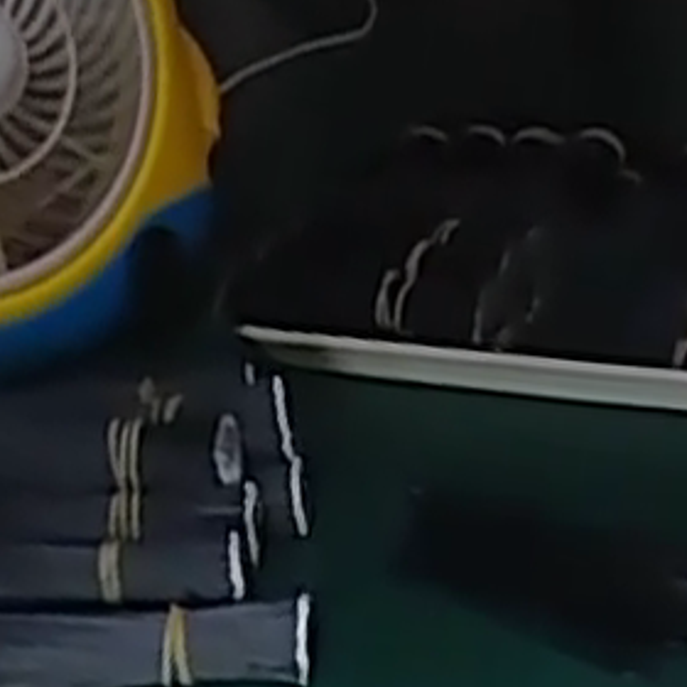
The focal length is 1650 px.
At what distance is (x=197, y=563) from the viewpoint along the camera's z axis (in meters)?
0.53

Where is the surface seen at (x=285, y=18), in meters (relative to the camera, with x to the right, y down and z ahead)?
(-0.049, -0.279, 1.428)

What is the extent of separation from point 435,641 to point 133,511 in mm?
111

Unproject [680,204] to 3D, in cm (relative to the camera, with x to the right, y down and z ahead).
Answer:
(14.5, -6.0, 69.9)

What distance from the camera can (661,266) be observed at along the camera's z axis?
676mm

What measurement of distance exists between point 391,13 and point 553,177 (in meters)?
0.64

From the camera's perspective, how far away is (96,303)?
28.47 inches

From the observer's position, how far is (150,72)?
0.72 m

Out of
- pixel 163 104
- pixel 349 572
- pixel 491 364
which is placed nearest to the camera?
pixel 349 572

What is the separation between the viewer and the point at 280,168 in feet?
2.49

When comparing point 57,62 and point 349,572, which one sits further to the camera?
point 57,62

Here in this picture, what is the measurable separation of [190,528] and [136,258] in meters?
0.21

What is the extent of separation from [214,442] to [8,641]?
3.85 inches

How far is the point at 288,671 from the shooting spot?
1.607ft

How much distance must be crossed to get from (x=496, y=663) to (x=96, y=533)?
14.1 centimetres

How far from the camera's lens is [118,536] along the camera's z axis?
1.784ft

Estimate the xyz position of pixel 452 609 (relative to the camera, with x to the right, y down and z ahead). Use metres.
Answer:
(0.035, 0.085, 0.522)

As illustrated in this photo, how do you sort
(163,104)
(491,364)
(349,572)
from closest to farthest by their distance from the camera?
(349,572), (491,364), (163,104)

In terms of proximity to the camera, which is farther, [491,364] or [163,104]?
[163,104]

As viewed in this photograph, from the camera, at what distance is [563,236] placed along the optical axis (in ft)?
2.27

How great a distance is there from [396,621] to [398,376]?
17.1cm

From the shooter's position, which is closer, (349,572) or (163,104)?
(349,572)

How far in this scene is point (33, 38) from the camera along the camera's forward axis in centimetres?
67.2
